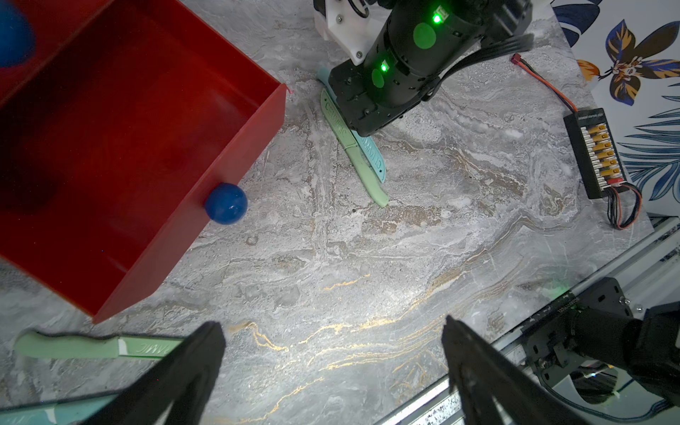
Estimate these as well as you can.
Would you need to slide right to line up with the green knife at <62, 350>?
no
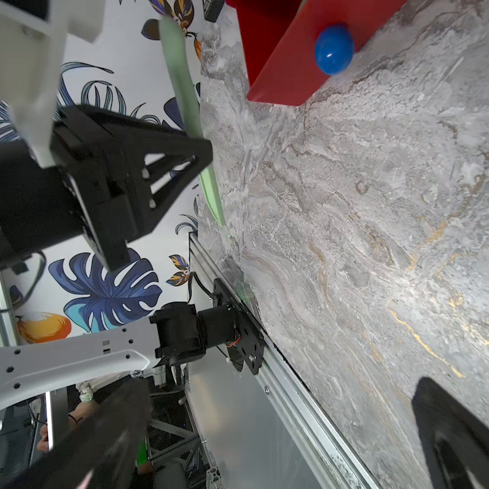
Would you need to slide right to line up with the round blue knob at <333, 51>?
yes
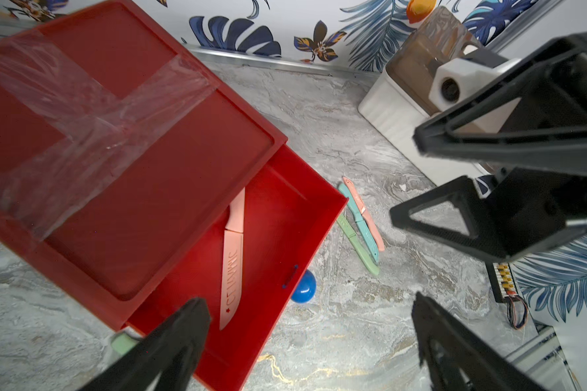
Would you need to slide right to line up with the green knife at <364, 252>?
yes
